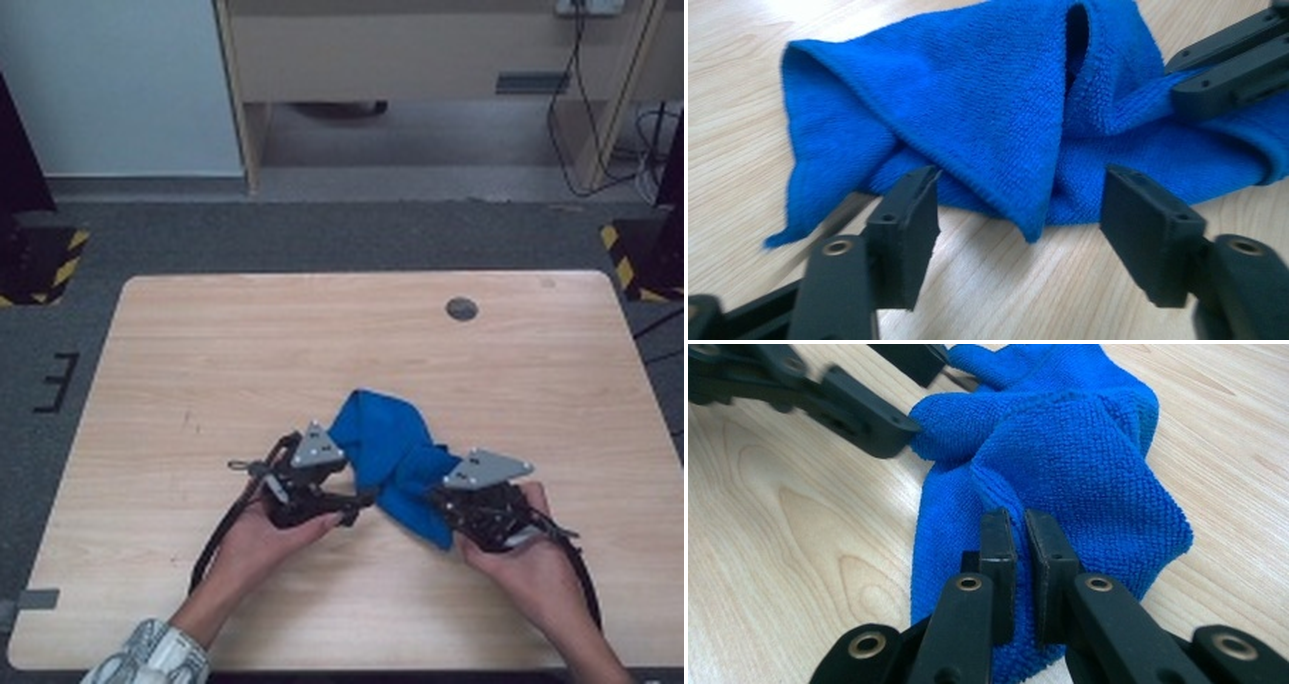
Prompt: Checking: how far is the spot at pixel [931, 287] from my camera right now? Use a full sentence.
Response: The spot at pixel [931, 287] lies at roughly 12.3 cm from the camera.

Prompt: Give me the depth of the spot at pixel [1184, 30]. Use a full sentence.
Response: The range from the camera to the spot at pixel [1184, 30] is 25.1 cm.

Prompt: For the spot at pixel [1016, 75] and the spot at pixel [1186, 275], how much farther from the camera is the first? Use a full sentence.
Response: The range offset of the spot at pixel [1016, 75] beyond the spot at pixel [1186, 275] is 5.9 cm.

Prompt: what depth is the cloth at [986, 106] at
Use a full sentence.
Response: The distance between the lens and the cloth at [986, 106] is 12.8 cm.

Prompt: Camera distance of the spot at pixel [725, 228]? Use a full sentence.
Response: The spot at pixel [725, 228] appears at a camera distance of 12.8 cm.

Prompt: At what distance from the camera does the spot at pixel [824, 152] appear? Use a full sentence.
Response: The z-distance from the camera to the spot at pixel [824, 152] is 13.3 cm.

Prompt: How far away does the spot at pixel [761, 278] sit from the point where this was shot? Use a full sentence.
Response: In this image, the depth of the spot at pixel [761, 278] is roughly 11.9 cm.

